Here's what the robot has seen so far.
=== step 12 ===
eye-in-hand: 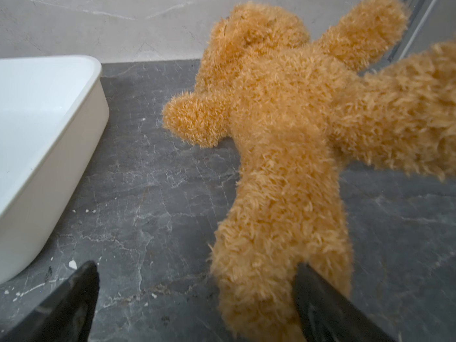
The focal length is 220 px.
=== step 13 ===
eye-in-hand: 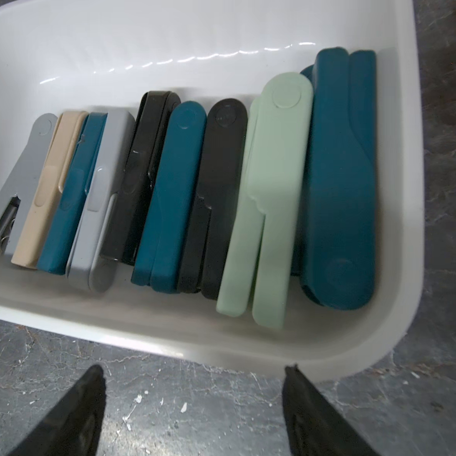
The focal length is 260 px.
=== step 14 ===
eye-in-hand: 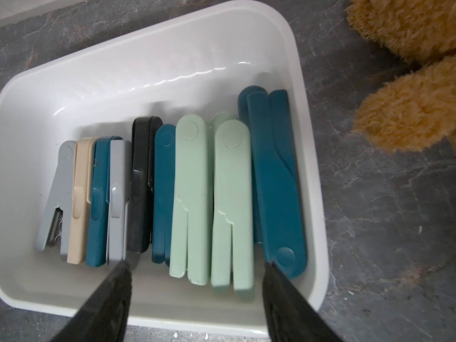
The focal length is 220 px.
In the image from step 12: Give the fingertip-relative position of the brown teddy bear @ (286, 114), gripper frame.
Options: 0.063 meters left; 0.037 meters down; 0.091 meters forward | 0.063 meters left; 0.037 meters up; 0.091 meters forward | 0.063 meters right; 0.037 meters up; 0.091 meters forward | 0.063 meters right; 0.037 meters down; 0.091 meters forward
0.063 meters right; 0.037 meters up; 0.091 meters forward
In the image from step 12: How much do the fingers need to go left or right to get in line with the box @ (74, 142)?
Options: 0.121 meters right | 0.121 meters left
0.121 meters left
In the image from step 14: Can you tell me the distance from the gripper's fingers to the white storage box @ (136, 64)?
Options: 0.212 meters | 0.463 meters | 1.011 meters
0.212 meters
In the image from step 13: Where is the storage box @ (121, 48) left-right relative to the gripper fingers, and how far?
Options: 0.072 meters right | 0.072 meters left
0.072 meters left
